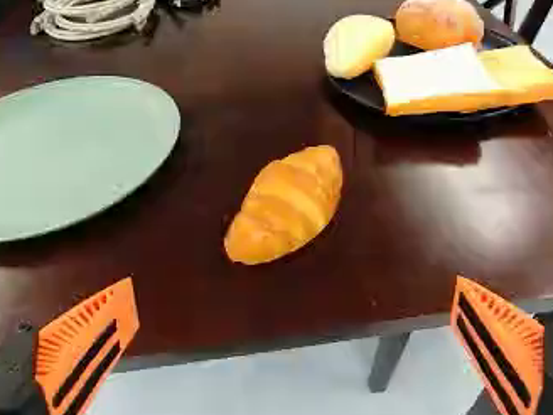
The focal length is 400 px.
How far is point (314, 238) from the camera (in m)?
0.326
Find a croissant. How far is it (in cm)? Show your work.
Pixel: (287, 204)
Edges: (256, 177), (315, 237)
Size in pixels = √((315 − 256)² + (237 − 177)²) = 84 px
True size ≈ 6.6 cm
Depth = focal length × true size / size in pixels = 400 × 6.6 / 84 = 31.4 cm
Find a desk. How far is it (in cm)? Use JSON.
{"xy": [461, 211], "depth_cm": 34.1}
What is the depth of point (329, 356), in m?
0.962
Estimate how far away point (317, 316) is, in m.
0.279
